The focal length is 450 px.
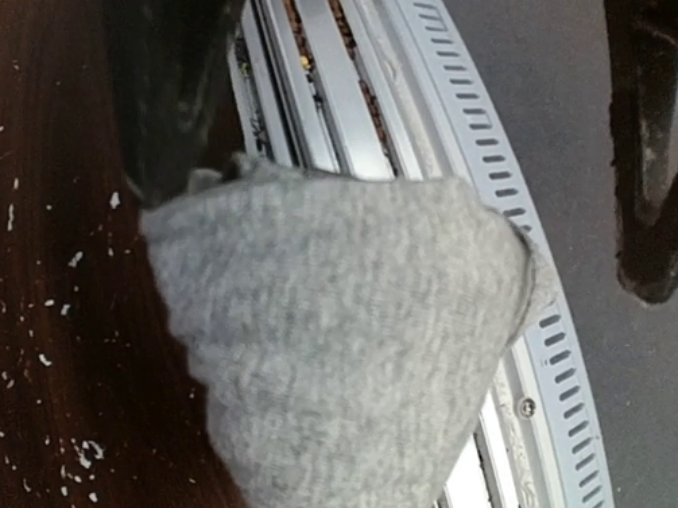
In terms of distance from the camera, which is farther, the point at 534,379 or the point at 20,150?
the point at 534,379

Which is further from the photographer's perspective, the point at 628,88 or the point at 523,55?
the point at 523,55

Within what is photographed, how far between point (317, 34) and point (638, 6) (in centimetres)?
20.5

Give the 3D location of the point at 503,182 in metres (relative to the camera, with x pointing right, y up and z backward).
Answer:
(0.097, 0.042, -0.254)

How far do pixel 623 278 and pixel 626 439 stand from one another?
0.234 m

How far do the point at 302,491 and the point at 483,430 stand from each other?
18.1 centimetres

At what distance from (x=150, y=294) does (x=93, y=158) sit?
7.3cm

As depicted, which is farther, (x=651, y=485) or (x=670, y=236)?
(x=651, y=485)

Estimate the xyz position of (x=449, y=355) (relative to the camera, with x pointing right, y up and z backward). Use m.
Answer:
(0.016, -0.014, -0.062)

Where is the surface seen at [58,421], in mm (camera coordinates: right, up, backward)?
(-119, -71, -158)

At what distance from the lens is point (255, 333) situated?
0.058 m

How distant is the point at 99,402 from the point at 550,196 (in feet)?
0.892

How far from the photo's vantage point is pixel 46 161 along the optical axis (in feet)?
0.606

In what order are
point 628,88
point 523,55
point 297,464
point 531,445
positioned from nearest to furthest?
1. point 297,464
2. point 628,88
3. point 531,445
4. point 523,55

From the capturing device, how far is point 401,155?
24.0cm

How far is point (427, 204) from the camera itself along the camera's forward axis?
0.062m

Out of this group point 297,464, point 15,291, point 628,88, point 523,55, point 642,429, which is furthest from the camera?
point 523,55

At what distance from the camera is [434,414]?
0.061m

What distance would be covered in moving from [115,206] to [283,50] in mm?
128

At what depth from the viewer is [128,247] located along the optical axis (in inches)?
7.37

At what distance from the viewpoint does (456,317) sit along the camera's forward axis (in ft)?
0.203

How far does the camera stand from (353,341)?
5.8cm

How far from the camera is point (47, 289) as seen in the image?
0.562 ft
